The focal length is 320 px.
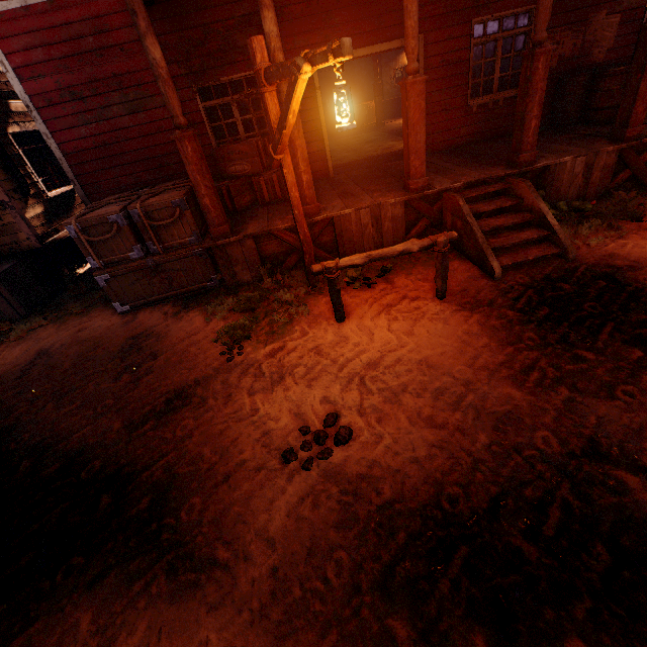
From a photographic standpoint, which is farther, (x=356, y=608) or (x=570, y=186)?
(x=570, y=186)

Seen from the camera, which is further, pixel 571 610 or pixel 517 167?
pixel 517 167

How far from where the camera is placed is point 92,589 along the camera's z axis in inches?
98.2

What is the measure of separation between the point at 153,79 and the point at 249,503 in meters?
8.06

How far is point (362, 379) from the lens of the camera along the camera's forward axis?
12.2ft

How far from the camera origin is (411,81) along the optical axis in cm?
489

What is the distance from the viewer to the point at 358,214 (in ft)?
19.0

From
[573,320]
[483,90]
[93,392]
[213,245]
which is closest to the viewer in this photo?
[573,320]

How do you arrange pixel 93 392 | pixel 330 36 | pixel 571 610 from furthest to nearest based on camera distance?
pixel 330 36 → pixel 93 392 → pixel 571 610

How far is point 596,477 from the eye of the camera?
246cm

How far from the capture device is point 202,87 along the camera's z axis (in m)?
6.80

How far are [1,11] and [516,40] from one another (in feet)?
33.5

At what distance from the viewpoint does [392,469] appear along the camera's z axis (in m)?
2.80

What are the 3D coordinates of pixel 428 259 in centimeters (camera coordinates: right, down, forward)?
(186, -114, 574)

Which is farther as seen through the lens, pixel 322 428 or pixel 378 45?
pixel 378 45

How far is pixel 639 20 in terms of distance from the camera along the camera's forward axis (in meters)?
7.25

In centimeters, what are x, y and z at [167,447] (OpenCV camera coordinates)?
(-167, 133, 346)

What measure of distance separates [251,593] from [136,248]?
18.4ft

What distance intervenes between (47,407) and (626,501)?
6.25 metres

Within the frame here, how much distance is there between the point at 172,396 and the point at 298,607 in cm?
279

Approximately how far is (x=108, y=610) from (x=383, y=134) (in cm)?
1404

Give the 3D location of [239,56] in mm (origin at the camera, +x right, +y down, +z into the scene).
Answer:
(-1719, -5444, 6586)

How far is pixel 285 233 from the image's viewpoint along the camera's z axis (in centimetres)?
585
